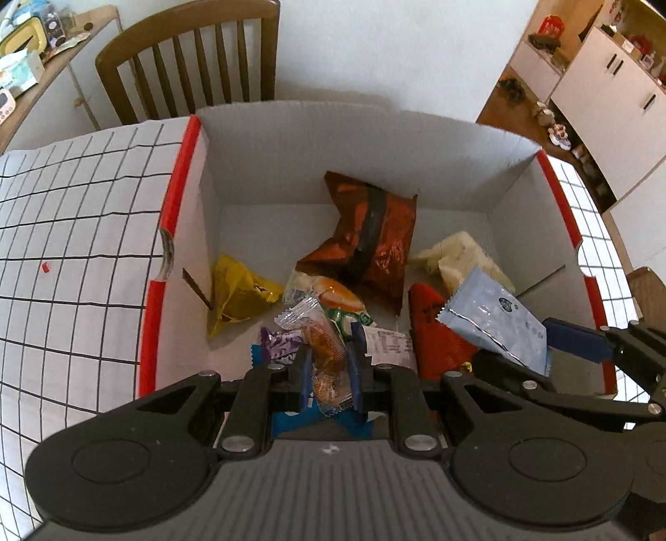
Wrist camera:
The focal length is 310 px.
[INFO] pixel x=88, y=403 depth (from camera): 7.4 inches
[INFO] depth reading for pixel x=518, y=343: 5.8 inches
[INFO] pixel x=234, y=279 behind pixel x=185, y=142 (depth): 1.5 inches
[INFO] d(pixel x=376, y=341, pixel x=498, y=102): 93.3 inches
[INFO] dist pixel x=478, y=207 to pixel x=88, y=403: 16.1 inches
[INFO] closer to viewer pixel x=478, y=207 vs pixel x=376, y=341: pixel x=376, y=341
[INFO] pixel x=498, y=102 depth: 69.4 inches
